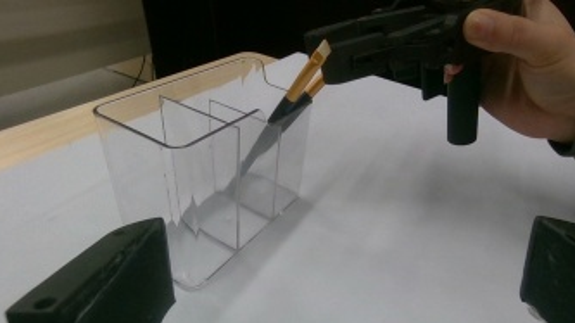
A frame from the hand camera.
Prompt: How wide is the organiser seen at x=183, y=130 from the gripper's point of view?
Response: about 12.9 centimeters

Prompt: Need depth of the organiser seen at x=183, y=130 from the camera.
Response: about 22.5 centimeters

